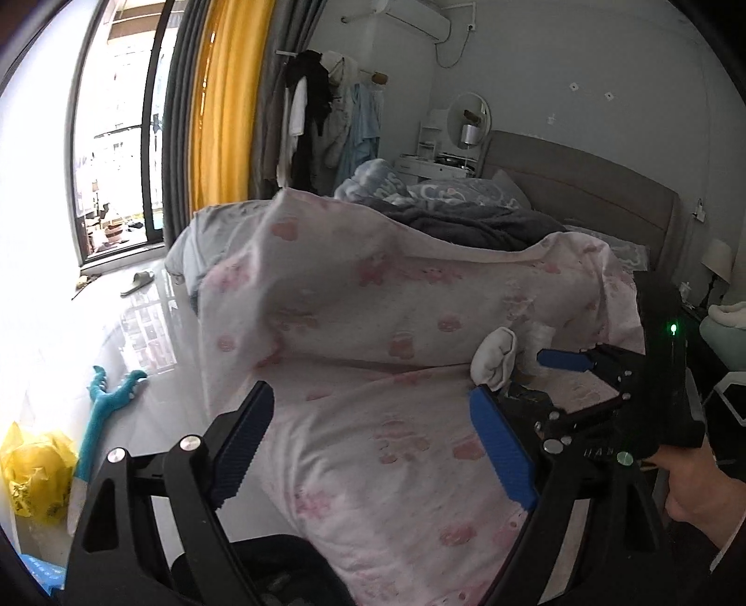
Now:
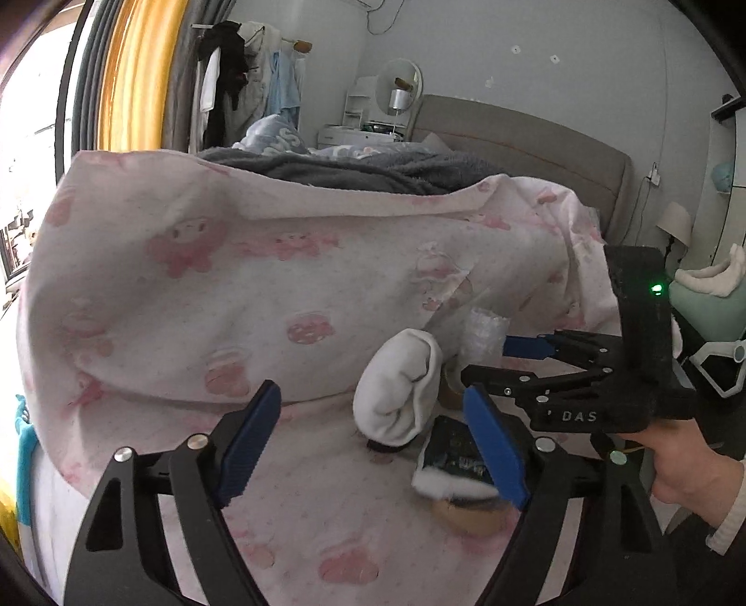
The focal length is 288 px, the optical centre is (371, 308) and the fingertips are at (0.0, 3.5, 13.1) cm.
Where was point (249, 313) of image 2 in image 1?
[415, 312]
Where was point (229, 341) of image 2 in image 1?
[404, 327]
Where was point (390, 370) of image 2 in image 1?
[493, 345]
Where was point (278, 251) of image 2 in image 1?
[426, 278]
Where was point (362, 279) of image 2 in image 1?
[475, 299]
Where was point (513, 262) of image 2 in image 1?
[561, 295]
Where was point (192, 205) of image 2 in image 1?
[382, 243]
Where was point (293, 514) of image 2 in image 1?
[438, 422]
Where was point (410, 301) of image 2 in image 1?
[501, 314]
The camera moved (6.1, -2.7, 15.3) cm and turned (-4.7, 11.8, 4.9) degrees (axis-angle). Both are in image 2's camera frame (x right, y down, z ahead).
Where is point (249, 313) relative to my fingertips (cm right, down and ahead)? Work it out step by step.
Same point in image 1: (415, 312)
Lens distortion: too large to triangulate
Estimated depth: about 17.5 cm
Right of the camera: about -7.9 cm
Down from the camera: about 0.3 cm
Offset = (right, down, depth) - fingertips = (-7.9, 0.3, 17.5) - (0.0, 3.5, 13.1) = (-7.9, -3.2, 4.4) cm
Between the fingers? no
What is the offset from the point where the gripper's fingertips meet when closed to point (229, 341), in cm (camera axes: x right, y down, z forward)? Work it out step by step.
Same point in image 1: (404, 327)
Lens distortion: too large to triangulate
Estimated depth: about 16.5 cm
Right of the camera: about -8.9 cm
Down from the camera: about 2.1 cm
Offset = (right, down, depth) - fingertips = (-8.9, 2.1, 16.5) - (0.0, 3.5, 13.1) = (-8.9, -1.4, 3.4) cm
Between the fingers? no
